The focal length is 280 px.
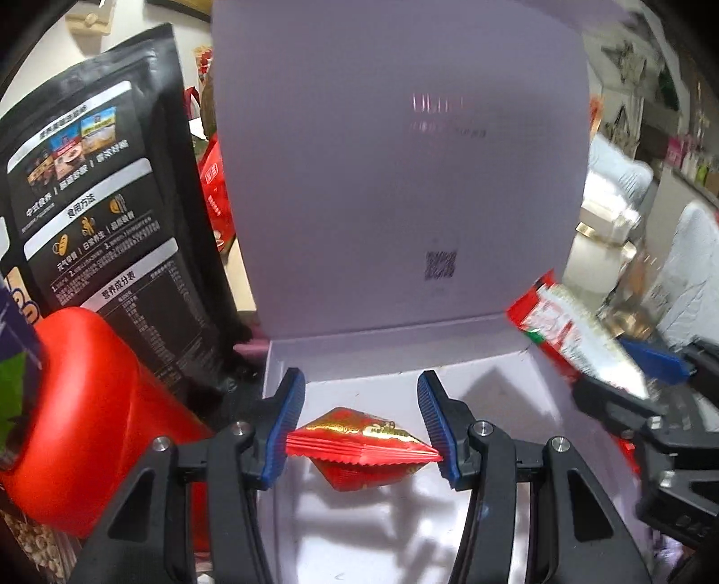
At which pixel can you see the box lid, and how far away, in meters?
(395, 180), 0.123 meters

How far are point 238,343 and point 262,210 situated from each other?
115 mm

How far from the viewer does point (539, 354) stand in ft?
0.649

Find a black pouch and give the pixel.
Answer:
(117, 225)

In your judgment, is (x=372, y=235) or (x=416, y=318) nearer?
(x=372, y=235)

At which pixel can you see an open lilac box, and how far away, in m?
[530, 404], 0.174 m

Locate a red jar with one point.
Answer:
[90, 422]

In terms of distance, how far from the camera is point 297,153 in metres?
0.111

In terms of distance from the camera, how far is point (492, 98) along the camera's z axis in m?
0.097

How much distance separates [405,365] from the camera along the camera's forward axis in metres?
0.204

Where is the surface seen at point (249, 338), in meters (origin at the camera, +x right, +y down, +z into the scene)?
(-0.085, 0.027, 0.203)

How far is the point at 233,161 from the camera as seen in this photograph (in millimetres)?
108

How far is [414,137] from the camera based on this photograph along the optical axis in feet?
0.363

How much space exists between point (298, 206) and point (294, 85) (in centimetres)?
6.1

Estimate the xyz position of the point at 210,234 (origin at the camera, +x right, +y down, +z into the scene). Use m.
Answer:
(-0.091, -0.043, 0.149)

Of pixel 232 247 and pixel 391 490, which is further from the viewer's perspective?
pixel 232 247

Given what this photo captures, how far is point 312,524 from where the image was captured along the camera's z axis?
0.131 m

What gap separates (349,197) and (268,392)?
0.382 feet

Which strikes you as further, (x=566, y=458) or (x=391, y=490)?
(x=391, y=490)

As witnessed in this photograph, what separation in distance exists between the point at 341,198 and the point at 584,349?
138 millimetres

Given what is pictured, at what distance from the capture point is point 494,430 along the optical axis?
0.229ft
